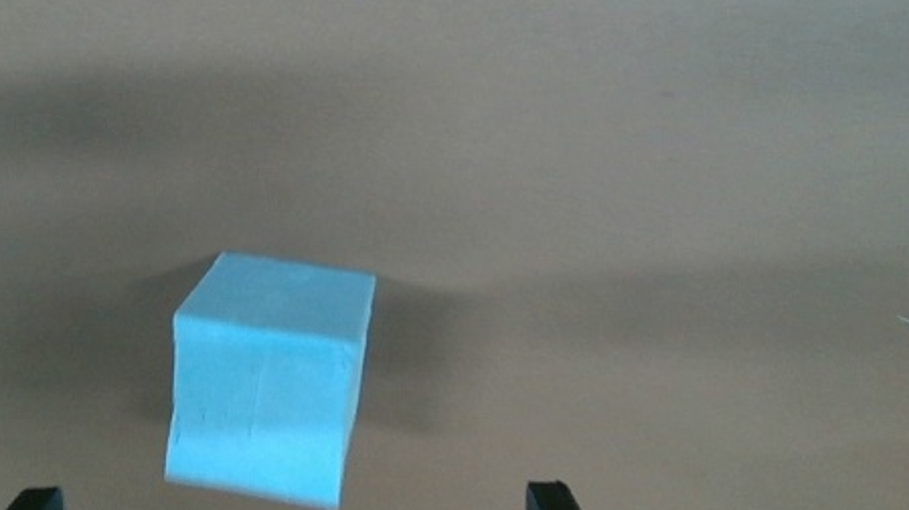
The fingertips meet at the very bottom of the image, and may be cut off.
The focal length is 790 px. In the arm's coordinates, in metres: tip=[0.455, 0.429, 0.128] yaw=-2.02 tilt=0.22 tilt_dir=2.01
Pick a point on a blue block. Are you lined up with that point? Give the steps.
Blue block: pixel (270, 379)
Going straight down, the gripper lands at: (338, 365)
Error right in the picture: about -0.019 m
Error up in the picture: about -0.004 m
Picture right, in the arm's axes = (cos(yaw), sin(yaw)) = (cos(-2.02), sin(-2.02)) = (-0.434, -0.901)
Picture up, in the arm's axes = (-sin(yaw), cos(yaw)) = (0.901, -0.434)
Move = error right * picture right + error up * picture up = -0.019 * (-0.434, -0.901) + (-0.004) * (0.901, -0.434) = (0.005, 0.019) m
Goal = tip + move = (0.455, 0.429) + (0.005, 0.019) = (0.460, 0.448) m
Distance to move = sqrt(0.005^2 + 0.019^2) = 0.01965 m
Lined up (within 0.02 m)? 0.01965 < 0.02, so yes
